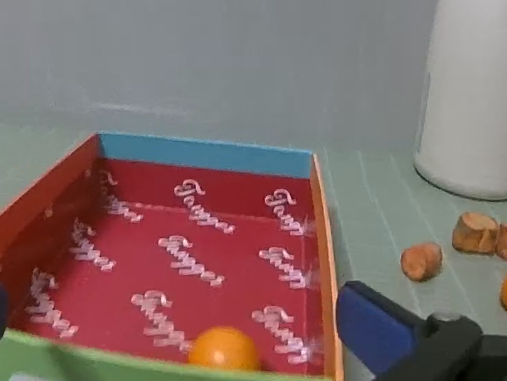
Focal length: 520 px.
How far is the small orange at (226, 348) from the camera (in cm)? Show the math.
Actual span ~ 2.9 cm
Edges: (190, 347), (257, 349)
Span in pixels = sqrt((257 - 190)**2 + (349 - 347)**2) = 67 px
Depth = focal length * actual span / span in pixels = 520 * 2.9 / 67 = 22.5 cm
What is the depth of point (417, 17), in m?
0.531
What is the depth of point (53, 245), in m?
0.324
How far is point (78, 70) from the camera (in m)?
0.627
